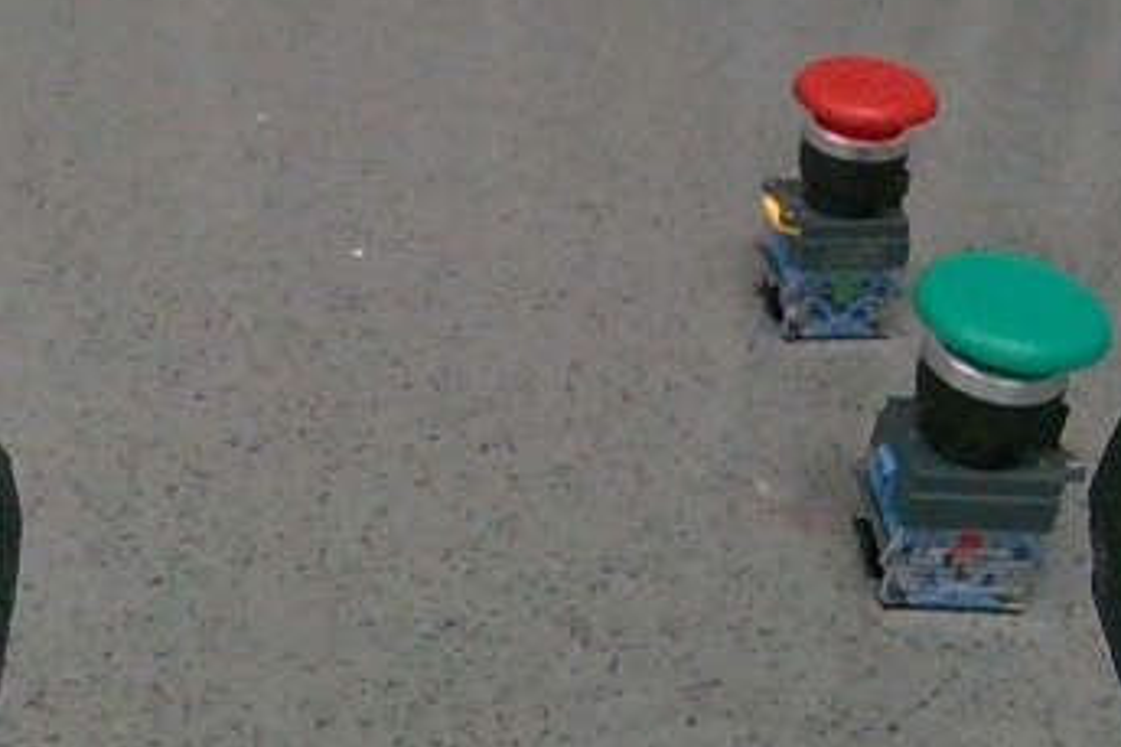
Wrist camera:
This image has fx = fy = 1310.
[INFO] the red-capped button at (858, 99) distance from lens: 34 centimetres.
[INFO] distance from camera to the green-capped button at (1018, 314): 26 centimetres.
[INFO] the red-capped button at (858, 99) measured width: 4 centimetres.
